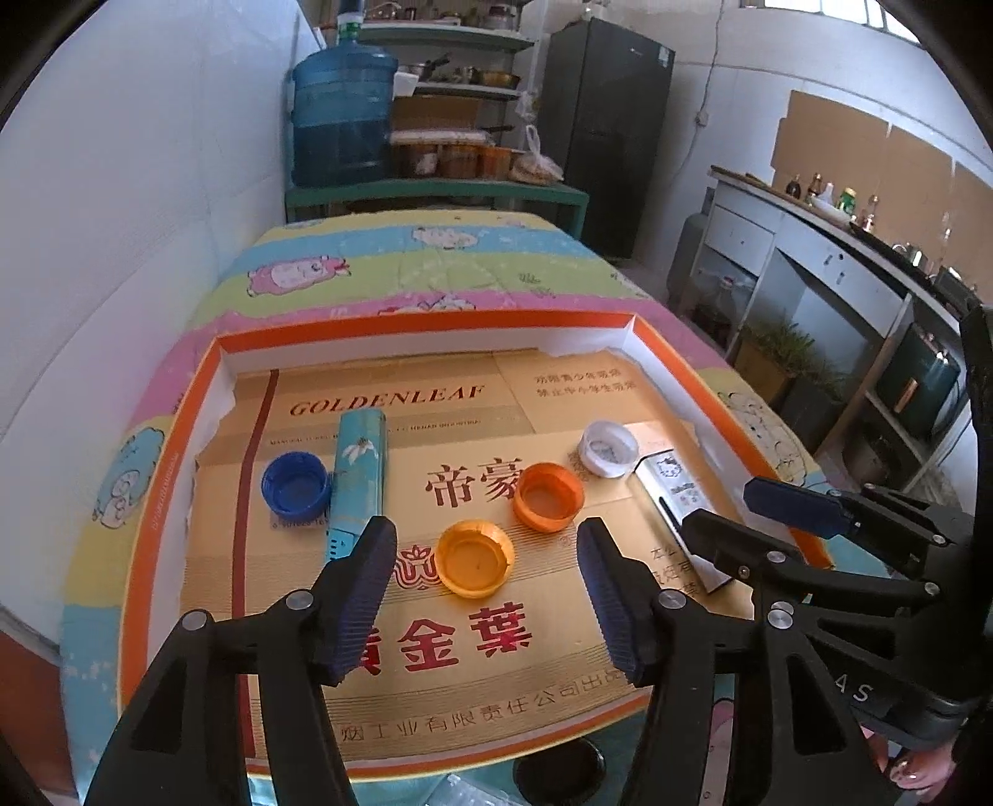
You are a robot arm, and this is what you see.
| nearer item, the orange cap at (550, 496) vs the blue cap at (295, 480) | the blue cap |
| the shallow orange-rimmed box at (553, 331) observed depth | 27 cm |
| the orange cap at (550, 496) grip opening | 3 cm |
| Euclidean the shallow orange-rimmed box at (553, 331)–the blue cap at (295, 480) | 20 cm |
